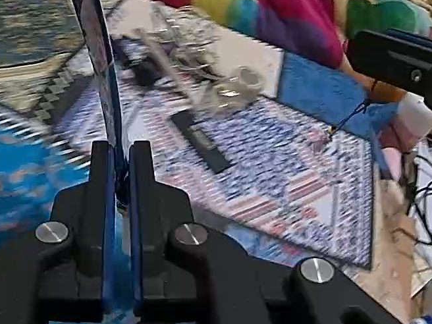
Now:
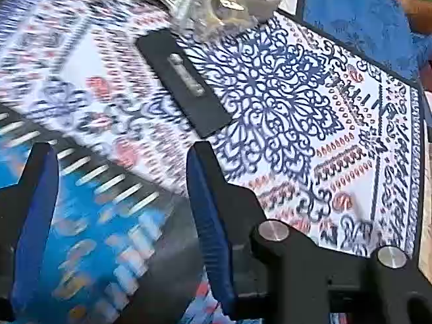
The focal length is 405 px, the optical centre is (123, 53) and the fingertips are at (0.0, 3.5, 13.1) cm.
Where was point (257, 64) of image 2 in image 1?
[247, 130]
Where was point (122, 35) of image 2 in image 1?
[161, 114]
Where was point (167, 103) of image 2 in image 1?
[192, 154]
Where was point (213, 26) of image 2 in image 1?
[217, 107]
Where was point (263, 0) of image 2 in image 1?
[250, 89]
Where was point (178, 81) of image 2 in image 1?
[197, 141]
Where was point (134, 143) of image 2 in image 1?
[172, 178]
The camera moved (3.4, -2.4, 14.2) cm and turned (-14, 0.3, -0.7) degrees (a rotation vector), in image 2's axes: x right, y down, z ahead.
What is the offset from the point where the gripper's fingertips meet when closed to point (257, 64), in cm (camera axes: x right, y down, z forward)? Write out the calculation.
In image 1: (247, 130)
Lens distortion: too large to triangulate
Depth by eye ~ 26.3 cm
Right of the camera ~ 9.0 cm
Down from the camera ~ 0.8 cm
From the fingertips = (right, down, depth) - fingertips = (9.0, 0.8, 26.3) - (0.0, 3.5, 13.1) = (9.0, -2.7, 13.2) cm
Between the fingers? no
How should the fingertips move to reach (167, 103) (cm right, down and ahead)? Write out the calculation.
In image 1: (192, 154)
Lens distortion: too large to triangulate
Depth by eye ~ 23.2 cm
Right of the camera = (x - centre x) * depth / focal length = (167 - 123) * 23.2 / 405 = 2.5 cm
Down from the camera = (y - centre y) * depth / focal length = (103 - 53) * 23.2 / 405 = 2.9 cm
From the fingertips = (right, down, depth) - fingertips = (2.5, 2.9, 23.2) - (0.0, 3.5, 13.1) = (2.5, -0.6, 10.1) cm
Between the fingers? no
